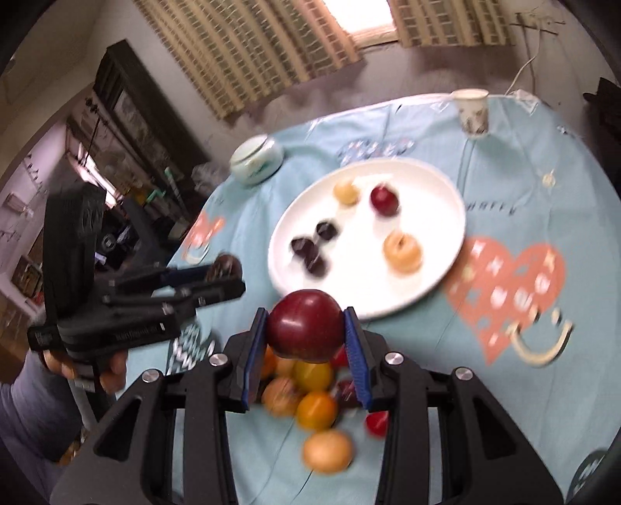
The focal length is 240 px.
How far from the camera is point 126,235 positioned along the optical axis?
293.2 centimetres

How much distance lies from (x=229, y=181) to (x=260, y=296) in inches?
17.15

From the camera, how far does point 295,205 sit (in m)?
0.367

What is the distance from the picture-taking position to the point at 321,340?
102mm

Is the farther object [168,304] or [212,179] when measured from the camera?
[212,179]

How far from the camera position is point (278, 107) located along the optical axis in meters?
1.095

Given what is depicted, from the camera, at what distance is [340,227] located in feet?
1.085

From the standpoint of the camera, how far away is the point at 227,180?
653 mm

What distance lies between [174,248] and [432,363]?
2.326 m

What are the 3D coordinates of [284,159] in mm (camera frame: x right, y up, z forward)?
(-58, 241, 572)

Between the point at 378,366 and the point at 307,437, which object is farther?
the point at 307,437

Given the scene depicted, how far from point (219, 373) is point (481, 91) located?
19.76 inches

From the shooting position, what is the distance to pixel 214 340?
299 mm

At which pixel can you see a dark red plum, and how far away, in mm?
(304, 324), 102 mm

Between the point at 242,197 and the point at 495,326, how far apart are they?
0.546 meters

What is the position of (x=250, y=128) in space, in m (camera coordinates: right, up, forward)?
(-0.340, 0.752, 1.262)

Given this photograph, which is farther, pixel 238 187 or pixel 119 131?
pixel 119 131

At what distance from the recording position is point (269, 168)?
20.78 inches
